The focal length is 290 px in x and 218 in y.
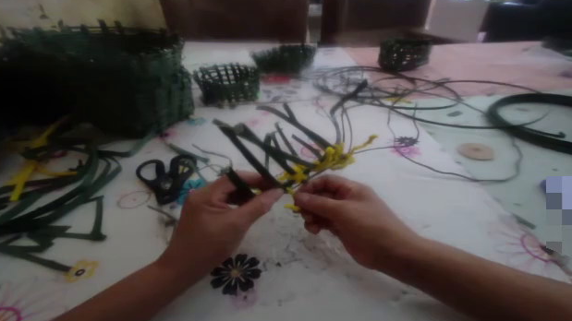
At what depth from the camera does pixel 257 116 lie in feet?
2.044

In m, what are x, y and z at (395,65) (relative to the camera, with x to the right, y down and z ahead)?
(0.336, -0.386, 0.818)

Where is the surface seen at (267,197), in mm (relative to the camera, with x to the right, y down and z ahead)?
(-16, 46, 286)

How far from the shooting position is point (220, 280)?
318 millimetres

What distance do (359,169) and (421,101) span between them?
1.132 feet

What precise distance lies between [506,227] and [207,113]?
1.951 feet

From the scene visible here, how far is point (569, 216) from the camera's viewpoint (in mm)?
370

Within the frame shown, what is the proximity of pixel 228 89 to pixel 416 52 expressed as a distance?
58.2 centimetres

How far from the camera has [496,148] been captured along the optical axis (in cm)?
46.4

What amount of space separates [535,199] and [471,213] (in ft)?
0.358

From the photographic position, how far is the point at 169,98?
0.526 m

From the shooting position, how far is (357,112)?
1.938ft

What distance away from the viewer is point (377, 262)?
25.2cm

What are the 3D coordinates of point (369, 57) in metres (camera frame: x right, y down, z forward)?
(0.293, -0.482, 0.942)

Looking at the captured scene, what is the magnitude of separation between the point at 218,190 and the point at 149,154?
300 mm

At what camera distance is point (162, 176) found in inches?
17.99

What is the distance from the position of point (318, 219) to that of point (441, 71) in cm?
81.1

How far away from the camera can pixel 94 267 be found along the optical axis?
0.348m
